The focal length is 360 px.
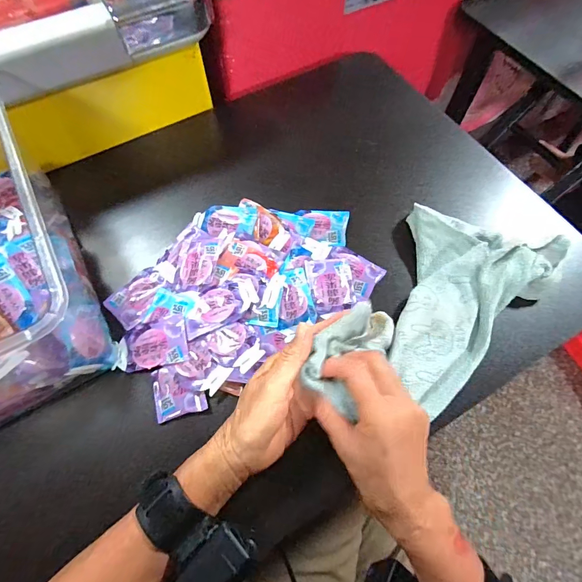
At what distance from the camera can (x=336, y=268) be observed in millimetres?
395

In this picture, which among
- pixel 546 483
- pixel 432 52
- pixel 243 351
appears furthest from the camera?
pixel 546 483

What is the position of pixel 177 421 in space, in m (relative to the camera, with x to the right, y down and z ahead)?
(-0.106, 0.121, 0.335)

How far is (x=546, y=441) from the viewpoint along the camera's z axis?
1.00 metres

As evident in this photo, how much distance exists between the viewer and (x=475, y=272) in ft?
1.22

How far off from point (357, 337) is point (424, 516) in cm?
14.3

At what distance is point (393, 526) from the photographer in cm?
26.5

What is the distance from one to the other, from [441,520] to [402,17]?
2.476 feet

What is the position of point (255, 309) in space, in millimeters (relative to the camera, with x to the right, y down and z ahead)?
(-36, 19, 371)

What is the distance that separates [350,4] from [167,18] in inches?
11.92

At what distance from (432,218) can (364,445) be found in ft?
0.84

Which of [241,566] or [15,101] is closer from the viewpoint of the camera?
[241,566]

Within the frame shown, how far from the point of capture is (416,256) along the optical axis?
15.72 inches

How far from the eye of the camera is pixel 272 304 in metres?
0.37

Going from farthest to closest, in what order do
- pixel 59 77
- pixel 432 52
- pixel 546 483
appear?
pixel 546 483 → pixel 432 52 → pixel 59 77

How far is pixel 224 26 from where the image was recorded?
0.48 meters

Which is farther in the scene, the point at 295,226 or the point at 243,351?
the point at 295,226

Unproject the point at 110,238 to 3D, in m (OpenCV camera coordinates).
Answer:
(-0.214, -0.062, 0.431)

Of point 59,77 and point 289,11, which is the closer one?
point 59,77

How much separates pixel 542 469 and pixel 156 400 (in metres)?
1.09

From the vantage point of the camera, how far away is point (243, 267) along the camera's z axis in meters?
0.39

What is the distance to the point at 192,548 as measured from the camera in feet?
0.84

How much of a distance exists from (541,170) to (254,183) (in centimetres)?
56.7
